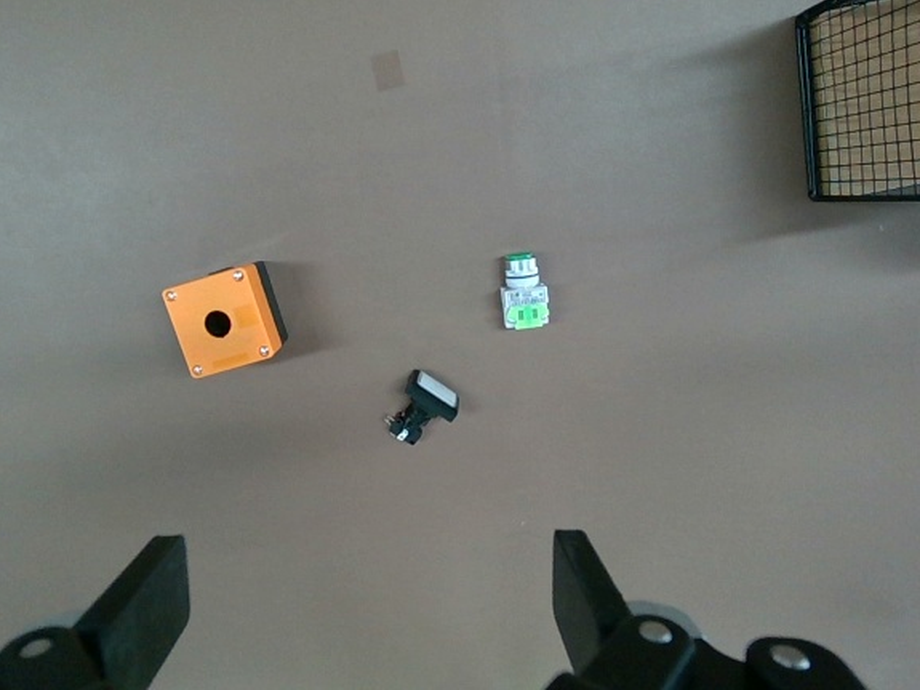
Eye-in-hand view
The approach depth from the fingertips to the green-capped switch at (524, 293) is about 36.9 centimeters.
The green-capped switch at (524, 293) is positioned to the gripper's right.
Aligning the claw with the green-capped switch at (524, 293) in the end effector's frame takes 10.4 centimeters right and 4.6 centimeters up.
